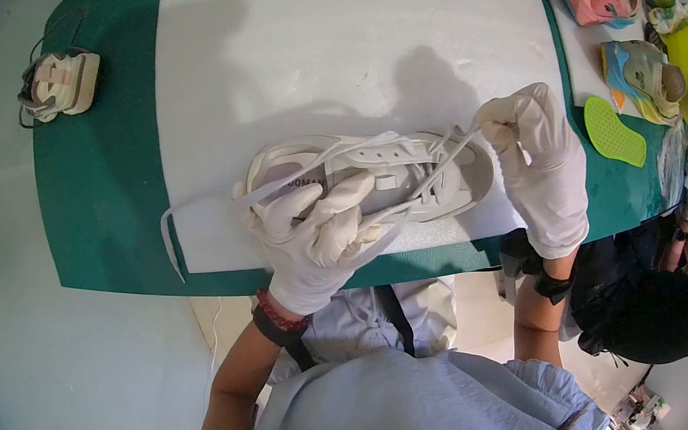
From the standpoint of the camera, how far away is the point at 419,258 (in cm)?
31.3

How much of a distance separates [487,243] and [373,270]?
148mm

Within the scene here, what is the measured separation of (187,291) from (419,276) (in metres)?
0.302

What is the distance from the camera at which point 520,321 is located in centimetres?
29.1

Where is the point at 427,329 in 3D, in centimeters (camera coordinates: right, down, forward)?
(13.8, 19.2, 41.5)

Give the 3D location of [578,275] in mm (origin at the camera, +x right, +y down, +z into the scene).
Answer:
(688, 183, 570)

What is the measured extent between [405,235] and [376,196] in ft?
0.254

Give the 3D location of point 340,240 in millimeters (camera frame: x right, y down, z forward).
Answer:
(-2, 18, 192)

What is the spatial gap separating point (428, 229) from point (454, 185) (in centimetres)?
7.3

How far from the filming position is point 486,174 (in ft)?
0.779

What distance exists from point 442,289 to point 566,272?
0.286 m

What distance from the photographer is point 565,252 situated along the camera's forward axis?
164 millimetres

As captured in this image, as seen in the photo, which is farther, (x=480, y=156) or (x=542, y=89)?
(x=480, y=156)

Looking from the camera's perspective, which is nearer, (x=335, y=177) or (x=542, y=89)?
(x=542, y=89)

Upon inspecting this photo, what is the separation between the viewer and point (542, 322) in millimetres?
256

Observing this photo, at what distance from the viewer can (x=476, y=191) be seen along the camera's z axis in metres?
0.242

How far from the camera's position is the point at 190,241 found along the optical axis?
29.0 centimetres

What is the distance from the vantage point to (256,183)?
0.640 ft

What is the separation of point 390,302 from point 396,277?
5.14 inches

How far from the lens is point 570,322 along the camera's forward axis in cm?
63.7
